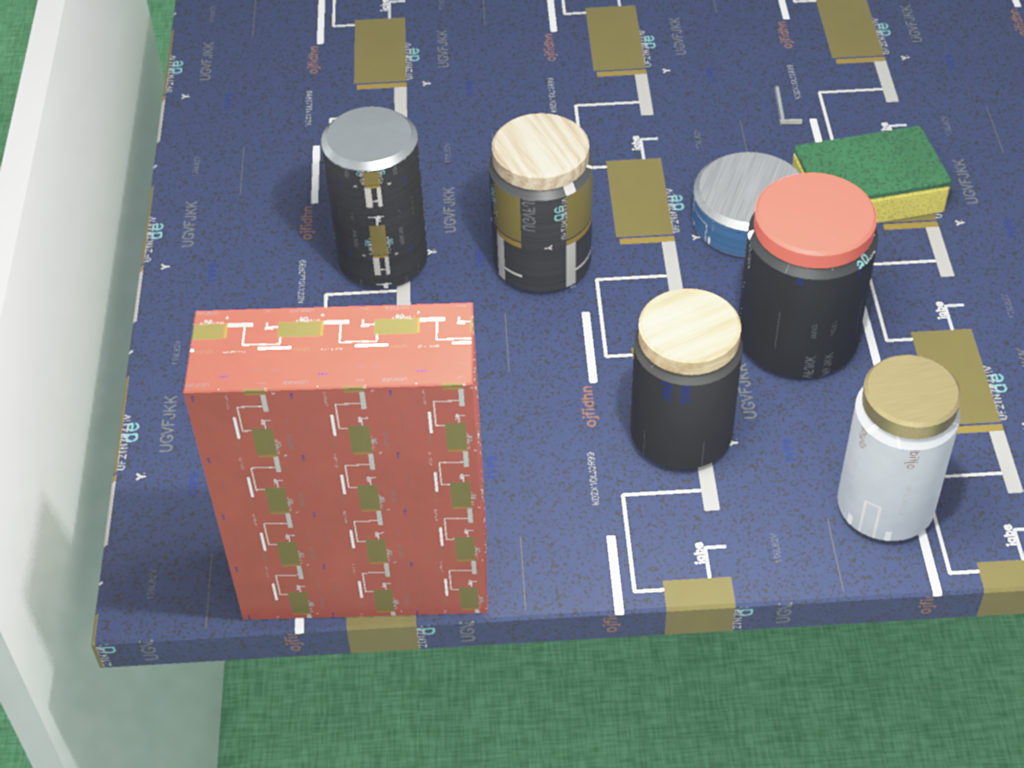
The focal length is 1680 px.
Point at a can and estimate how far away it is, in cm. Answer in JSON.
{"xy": [375, 196], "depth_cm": 114.8}
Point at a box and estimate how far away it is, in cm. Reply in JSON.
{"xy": [343, 457], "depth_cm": 91.7}
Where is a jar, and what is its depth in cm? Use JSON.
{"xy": [541, 202], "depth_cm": 114.2}
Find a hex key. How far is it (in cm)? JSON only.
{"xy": [781, 110], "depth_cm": 133.5}
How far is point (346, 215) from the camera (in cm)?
116.9
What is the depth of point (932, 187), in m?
1.24
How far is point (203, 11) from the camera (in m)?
1.45
